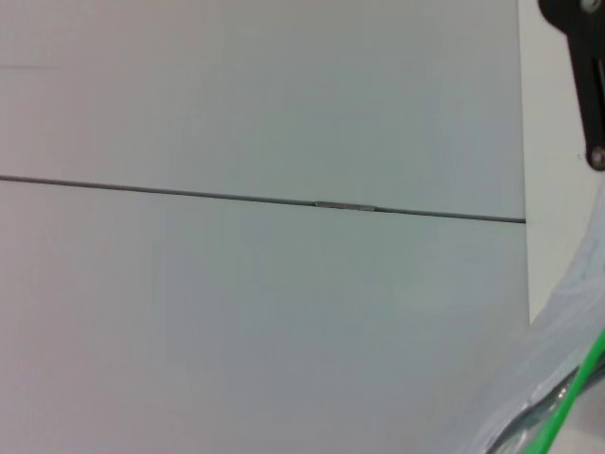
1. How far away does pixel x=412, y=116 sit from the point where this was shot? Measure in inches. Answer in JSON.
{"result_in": 17}
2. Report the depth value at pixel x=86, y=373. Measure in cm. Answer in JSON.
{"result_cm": 38}
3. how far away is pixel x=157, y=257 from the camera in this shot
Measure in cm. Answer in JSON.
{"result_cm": 40}
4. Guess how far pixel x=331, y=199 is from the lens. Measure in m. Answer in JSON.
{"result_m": 0.42}
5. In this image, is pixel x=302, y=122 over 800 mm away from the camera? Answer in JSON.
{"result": false}
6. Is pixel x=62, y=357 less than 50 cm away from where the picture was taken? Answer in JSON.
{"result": true}
